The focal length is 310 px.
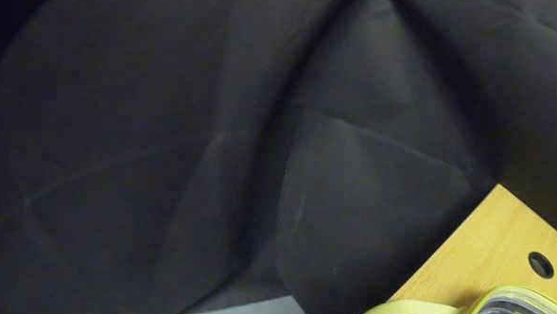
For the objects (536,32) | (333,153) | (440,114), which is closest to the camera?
(536,32)

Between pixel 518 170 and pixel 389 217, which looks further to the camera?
pixel 389 217

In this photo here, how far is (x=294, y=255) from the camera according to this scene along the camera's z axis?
0.89 m

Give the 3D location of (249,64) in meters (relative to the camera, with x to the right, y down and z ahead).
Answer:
(-0.067, -0.191, 0.542)

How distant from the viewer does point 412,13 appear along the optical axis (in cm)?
48.5

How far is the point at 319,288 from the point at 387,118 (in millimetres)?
626

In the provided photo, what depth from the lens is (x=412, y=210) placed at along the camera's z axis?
2.089 feet

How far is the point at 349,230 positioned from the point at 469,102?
47.8 centimetres

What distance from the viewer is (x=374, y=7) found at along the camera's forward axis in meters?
0.53

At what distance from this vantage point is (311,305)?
2.989 ft

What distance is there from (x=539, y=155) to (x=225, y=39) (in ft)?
1.91

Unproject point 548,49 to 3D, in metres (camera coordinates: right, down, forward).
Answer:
(0.376, -0.228, 0.308)

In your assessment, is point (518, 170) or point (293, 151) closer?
point (518, 170)

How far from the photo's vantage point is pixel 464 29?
416 millimetres

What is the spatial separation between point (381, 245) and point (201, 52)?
2.135 feet

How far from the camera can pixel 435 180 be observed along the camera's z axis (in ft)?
1.87

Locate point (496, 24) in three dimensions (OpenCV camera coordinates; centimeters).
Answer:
(31.3, -27.8, 36.5)

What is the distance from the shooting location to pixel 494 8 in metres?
0.36

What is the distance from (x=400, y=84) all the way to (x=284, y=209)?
1.604 ft

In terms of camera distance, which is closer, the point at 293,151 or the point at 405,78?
the point at 405,78

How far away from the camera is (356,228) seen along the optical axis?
2.437 feet

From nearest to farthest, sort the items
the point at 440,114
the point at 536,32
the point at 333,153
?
the point at 536,32, the point at 440,114, the point at 333,153

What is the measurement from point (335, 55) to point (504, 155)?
1.348 feet
